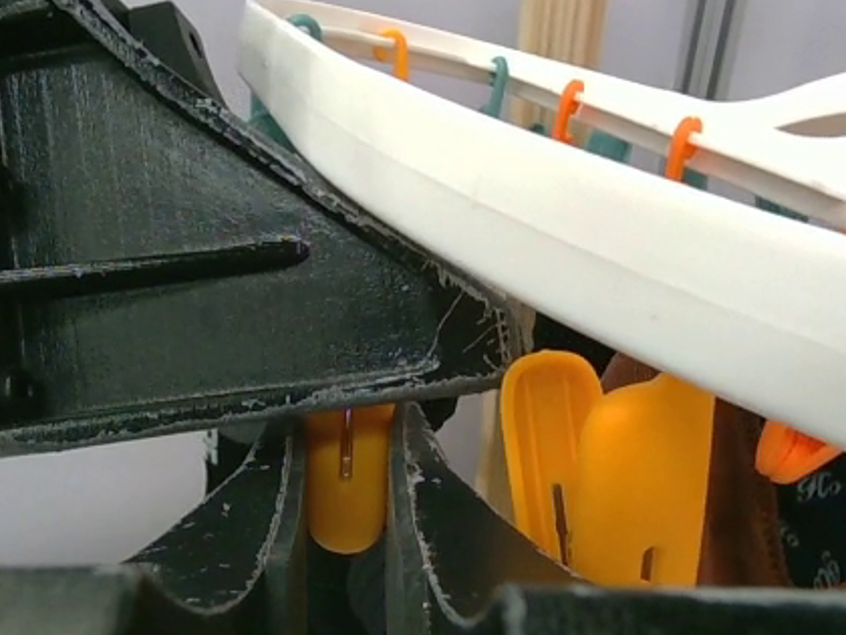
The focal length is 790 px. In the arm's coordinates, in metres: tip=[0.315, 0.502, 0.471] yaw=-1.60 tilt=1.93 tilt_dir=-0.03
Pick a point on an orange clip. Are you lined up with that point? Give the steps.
Orange clip: pixel (681, 146)
Going straight down, the gripper lands at: (354, 422)
Error right in the image ~ 0.086 m
Error up in the image ~ 0.088 m
Image right, in the arm's axes = (cos(yaw), sin(yaw)) = (cos(-1.60), sin(-1.60)) = (-0.029, -1.000)
Image up, in the arm's axes = (-sin(yaw), cos(yaw)) = (1.000, -0.029)
Move = error right * image right + error up * image up = 0.086 * (-0.029, -1.000) + 0.088 * (1.000, -0.029) = (0.086, -0.089) m
Target = tip + move = (0.315, 0.502) + (0.086, -0.089) = (0.401, 0.413) m
Distance to move = sqrt(0.086**2 + (-0.089)**2) = 0.124 m
Lined up (within 0.02 m)? 0.124 >= 0.02, so no
